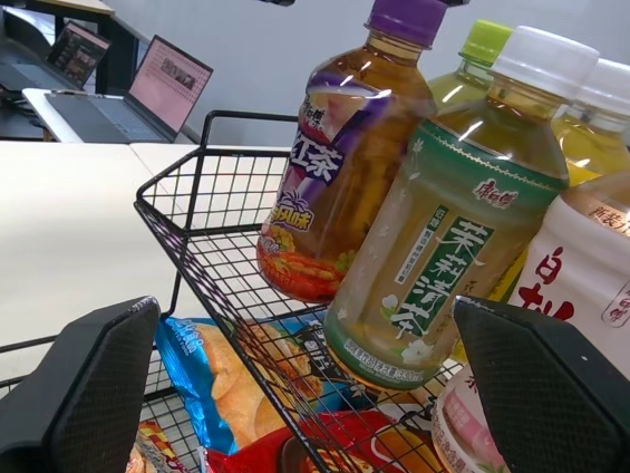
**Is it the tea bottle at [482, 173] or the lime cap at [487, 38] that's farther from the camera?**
The lime cap

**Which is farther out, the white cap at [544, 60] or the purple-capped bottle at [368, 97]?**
The purple-capped bottle

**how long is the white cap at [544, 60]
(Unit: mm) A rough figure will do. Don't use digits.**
Twenty-eight millimetres

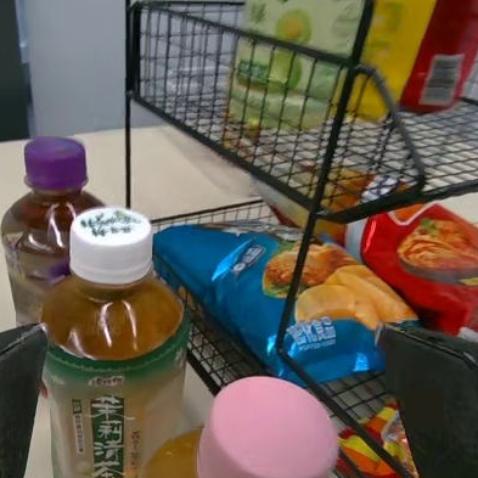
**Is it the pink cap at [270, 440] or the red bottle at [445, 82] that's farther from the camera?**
The red bottle

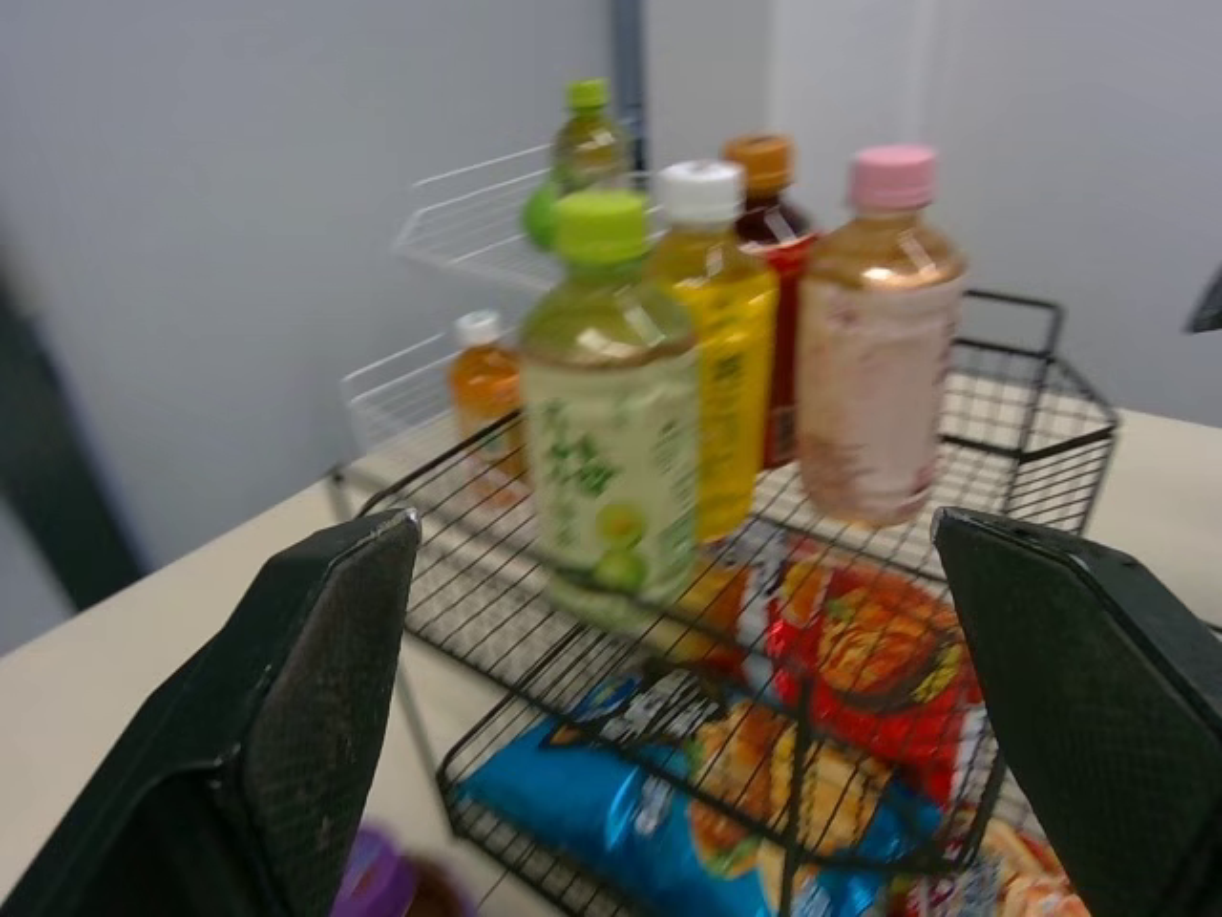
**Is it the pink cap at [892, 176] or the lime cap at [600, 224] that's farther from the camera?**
The pink cap

